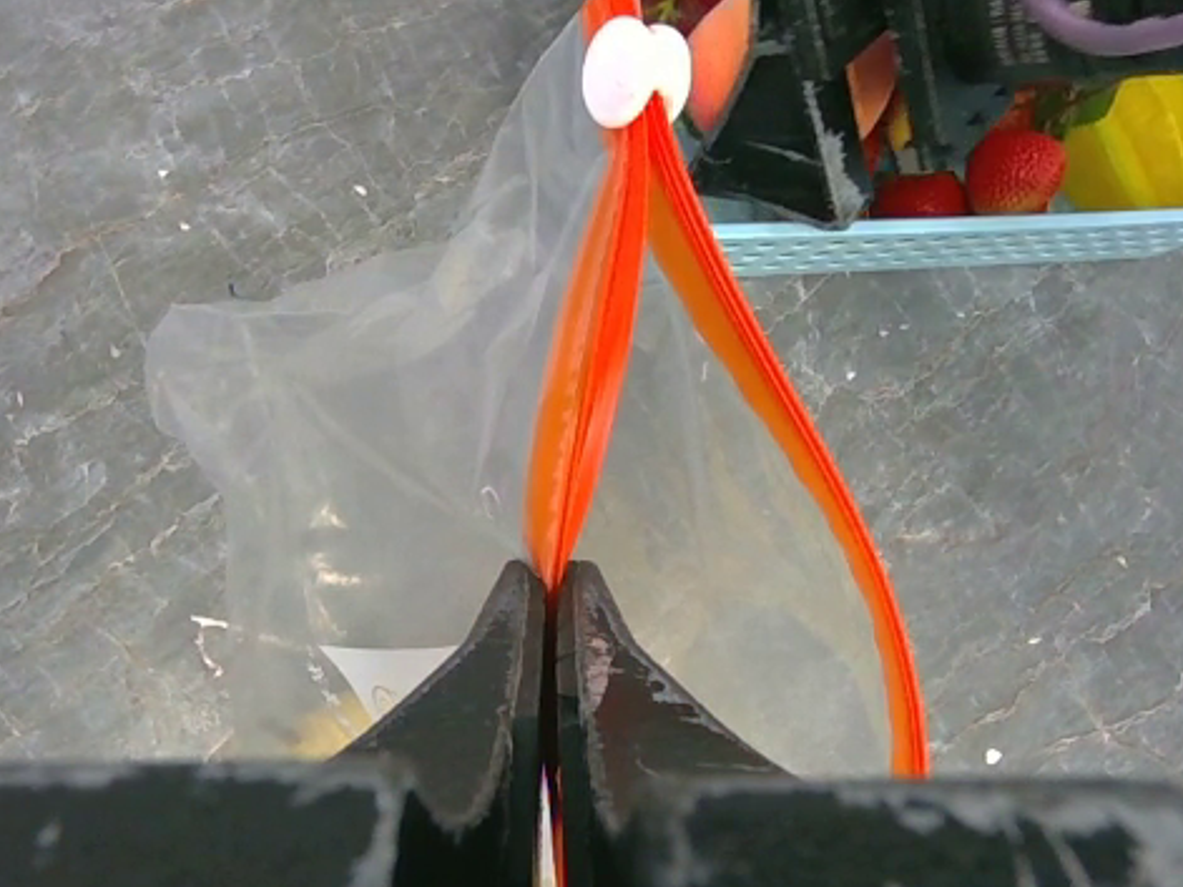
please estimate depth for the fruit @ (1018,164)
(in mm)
About 387 mm.
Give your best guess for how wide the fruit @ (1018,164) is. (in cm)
About 3.8 cm.
